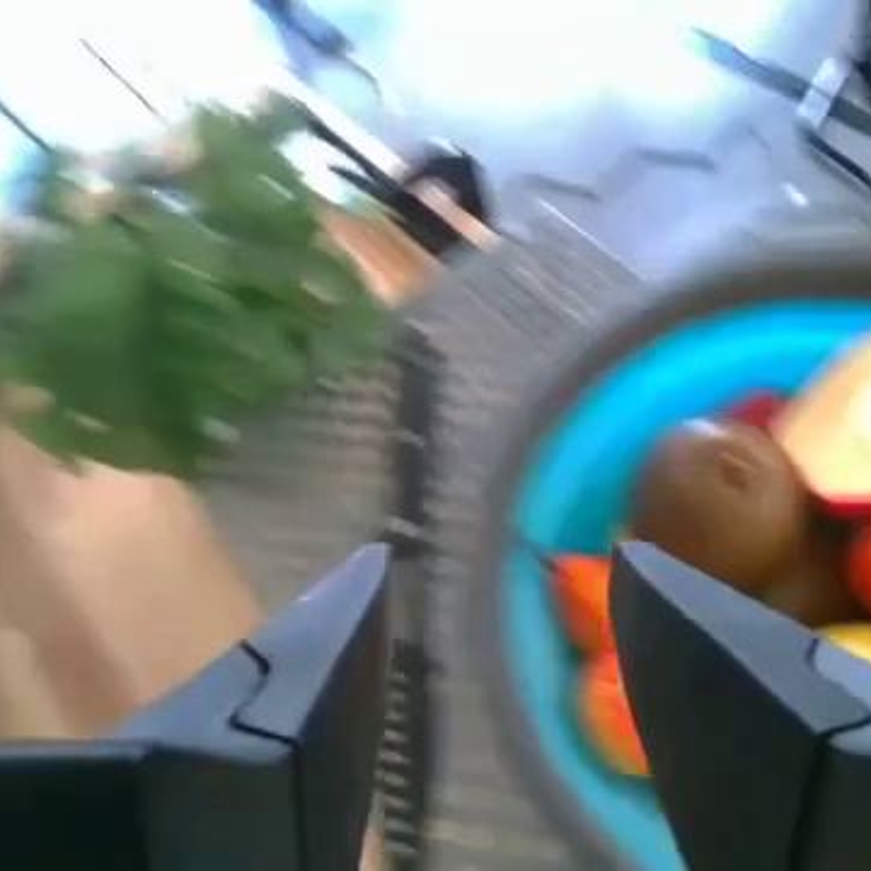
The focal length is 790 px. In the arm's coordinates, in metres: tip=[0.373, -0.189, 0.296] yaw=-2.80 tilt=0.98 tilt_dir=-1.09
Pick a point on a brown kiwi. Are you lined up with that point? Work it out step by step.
Brown kiwi: at (712, 494)
Going straight down, the gripper lands at: (567, 739)
Error right in the picture: about 0.045 m
Error up in the picture: about 0.060 m
Picture right, in the arm's axes = (cos(yaw), sin(yaw)) = (cos(-2.80), sin(-2.80)) = (-0.942, -0.335)
Picture up, in the arm's axes = (-sin(yaw), cos(yaw)) = (0.335, -0.942)
Move = error right * picture right + error up * picture up = 0.045 * (-0.942, -0.335) + 0.060 * (0.335, -0.942) = (-0.022, -0.072) m
Goal = tip + move = (0.373, -0.189) + (-0.022, -0.072) = (0.351, -0.261) m
Distance to move = sqrt((-0.022)^2 + (-0.072)^2) = 0.075 m
Lined up (within 0.02 m)? 0.075 >= 0.02, so no
